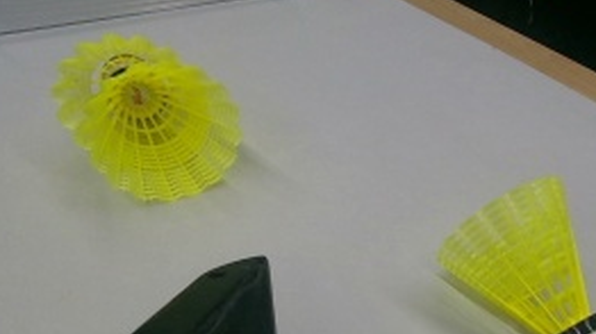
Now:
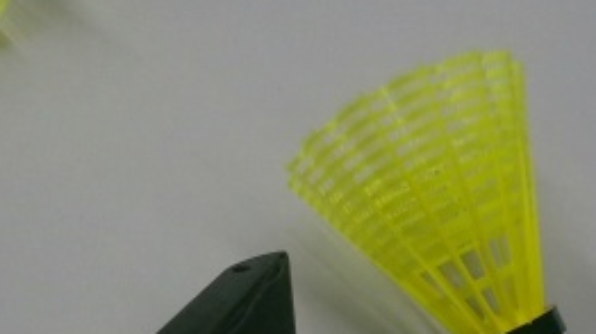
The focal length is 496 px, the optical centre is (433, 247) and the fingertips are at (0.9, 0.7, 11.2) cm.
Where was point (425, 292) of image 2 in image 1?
[523, 308]
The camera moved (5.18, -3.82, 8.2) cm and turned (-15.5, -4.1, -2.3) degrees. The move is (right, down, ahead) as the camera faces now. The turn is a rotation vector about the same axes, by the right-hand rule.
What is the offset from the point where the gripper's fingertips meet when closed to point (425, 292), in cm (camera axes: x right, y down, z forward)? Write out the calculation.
Match in image 1: (523, 308)
Lens distortion: small
With the camera's turn undone = (523, 308) rotated by (15.5, 4.1, 2.3) degrees = (561, 177)
Shift in x = 561 - 425 = 136 px
Pixels from centre = 561 - 433 = 128 px
Depth = (focal length * move right - pixels from centre * move ahead) / shift = (496 * 5.18 - 128 * 8.2) / 136 = (2569.28 - 1049.6) / 136 = 1519.68 / 136 = 11.2 cm
Right of the camera = (x - centre x) * depth / focal length = (425 - 433) * 11.2 / 496 = -0.2 cm
Down from the camera = (y - centre y) * depth / focal length = (292 - 247) * 11.2 / 496 = 1.0 cm
Offset = (right, down, depth) - fingertips = (-0.2, 1.0, 11.2) - (0.9, 0.7, 11.2) = (-1.1, 0.3, 0.0) cm
Between the fingers? yes
